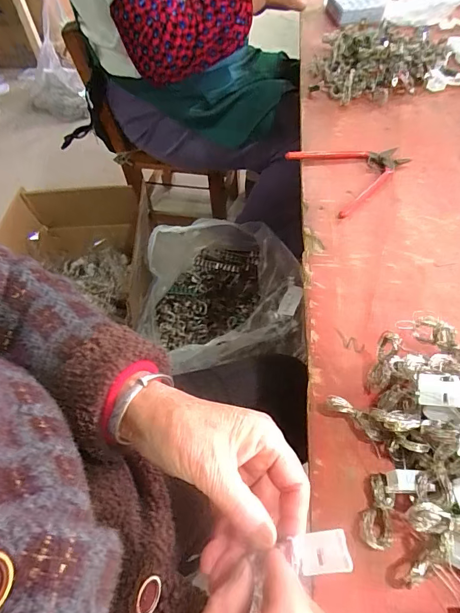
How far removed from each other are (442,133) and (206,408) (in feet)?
1.75

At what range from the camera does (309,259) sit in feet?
1.37

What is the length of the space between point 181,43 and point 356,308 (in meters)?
0.56

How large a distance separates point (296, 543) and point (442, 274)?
0.30m

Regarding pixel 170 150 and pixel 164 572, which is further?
pixel 170 150

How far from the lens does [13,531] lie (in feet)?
0.49

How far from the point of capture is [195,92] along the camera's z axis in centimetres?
77.2

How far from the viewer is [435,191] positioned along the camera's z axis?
0.48m

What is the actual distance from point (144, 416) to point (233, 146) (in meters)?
0.73

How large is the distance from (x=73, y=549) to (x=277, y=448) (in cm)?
12.8

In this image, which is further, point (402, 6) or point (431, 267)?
point (402, 6)

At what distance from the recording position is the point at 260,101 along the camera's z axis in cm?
83.5

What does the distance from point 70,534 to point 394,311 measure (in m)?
0.32

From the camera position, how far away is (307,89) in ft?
2.12

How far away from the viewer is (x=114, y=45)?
72.0 cm

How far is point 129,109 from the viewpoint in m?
0.88

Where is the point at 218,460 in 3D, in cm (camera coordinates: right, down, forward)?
(-0.7, 9.0, 22.9)

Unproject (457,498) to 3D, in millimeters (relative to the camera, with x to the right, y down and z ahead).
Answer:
(140, 118, 247)

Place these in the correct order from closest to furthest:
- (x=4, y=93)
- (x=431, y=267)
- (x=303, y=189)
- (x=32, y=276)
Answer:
(x=32, y=276) < (x=431, y=267) < (x=303, y=189) < (x=4, y=93)

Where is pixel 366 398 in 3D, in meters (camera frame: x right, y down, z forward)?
(0.111, 0.076, 0.325)

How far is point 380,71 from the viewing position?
2.039ft

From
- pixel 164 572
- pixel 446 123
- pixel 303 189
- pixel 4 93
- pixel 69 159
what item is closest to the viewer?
pixel 164 572

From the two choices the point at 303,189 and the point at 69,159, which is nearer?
the point at 303,189
